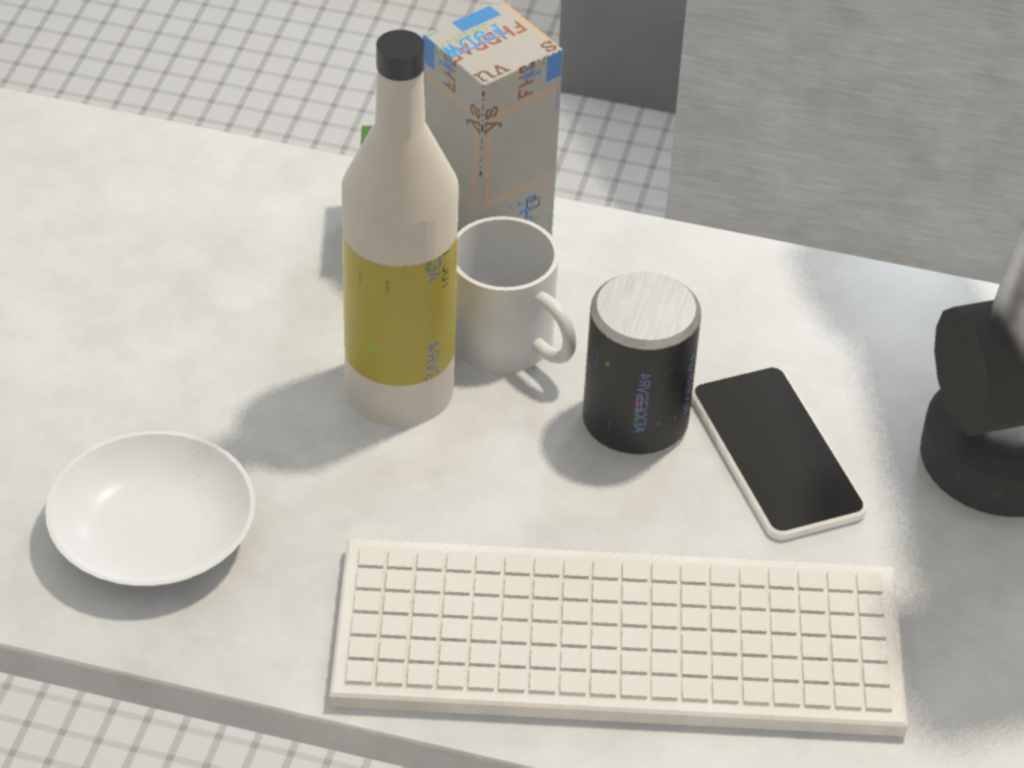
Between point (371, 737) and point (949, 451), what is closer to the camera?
point (371, 737)

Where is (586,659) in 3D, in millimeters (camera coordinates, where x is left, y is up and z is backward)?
(-47, -173, -1613)

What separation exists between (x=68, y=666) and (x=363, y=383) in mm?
285

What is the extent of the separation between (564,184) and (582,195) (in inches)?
1.24

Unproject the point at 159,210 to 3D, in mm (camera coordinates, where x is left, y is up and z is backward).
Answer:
(263, 130, -1923)

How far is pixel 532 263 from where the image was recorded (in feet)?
6.001

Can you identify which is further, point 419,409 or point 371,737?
point 419,409

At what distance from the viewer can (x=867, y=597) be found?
5.434ft

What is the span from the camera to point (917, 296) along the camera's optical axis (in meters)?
1.884

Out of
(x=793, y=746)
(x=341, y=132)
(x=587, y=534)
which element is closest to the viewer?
(x=793, y=746)

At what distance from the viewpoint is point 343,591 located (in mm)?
1650

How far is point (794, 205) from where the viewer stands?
3112 millimetres

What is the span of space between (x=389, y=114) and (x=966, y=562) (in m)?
0.483

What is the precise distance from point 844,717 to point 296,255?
0.561 m

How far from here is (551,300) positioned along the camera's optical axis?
176.5 centimetres

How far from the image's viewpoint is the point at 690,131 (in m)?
3.074

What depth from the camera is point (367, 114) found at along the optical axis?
3.483 meters
